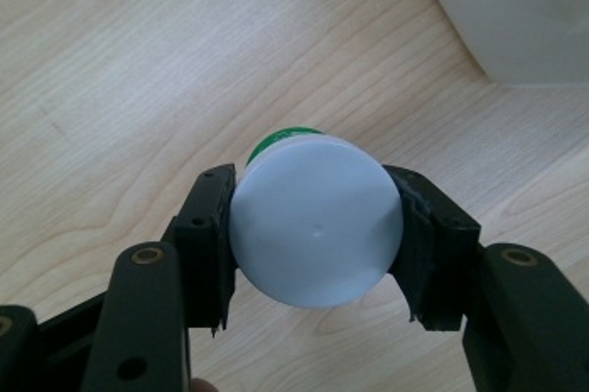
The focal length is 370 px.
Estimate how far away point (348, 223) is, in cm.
7.8
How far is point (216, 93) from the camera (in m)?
0.173
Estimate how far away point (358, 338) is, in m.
0.202
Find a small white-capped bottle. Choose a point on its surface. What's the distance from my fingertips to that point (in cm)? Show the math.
Where the fingertips would meet: at (304, 195), depth ≈ 11.2 cm
Small white-capped bottle: at (316, 232), depth ≈ 7.8 cm
Ahead = object depth - fingertip depth = 7.8 - 11.2 = -3.4 cm
Right of the fingertips ≈ 0.0 cm
Down from the fingertips ≈ 0.7 cm
Total distance = sqrt(ahead^2 + right^2 + down^2) = sqrt((-3.4)^2 + 0.0^2 + 0.7^2) = 3.5 cm
